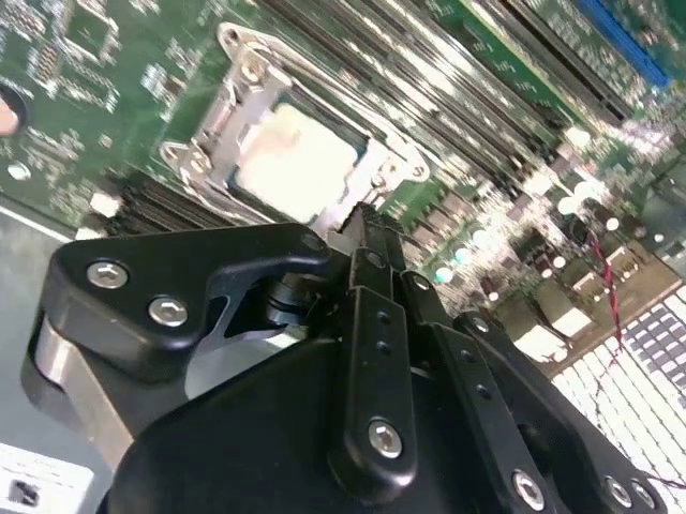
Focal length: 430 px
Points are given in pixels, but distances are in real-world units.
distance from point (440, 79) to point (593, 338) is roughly 6 in
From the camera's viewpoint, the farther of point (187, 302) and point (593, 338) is point (593, 338).
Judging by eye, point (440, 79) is 7 in from the camera.
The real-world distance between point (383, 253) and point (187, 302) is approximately 3 in.
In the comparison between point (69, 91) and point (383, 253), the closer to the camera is point (383, 253).
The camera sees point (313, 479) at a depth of 2 in.
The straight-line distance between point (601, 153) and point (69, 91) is 9 in.
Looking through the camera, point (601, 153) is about 7 in away.
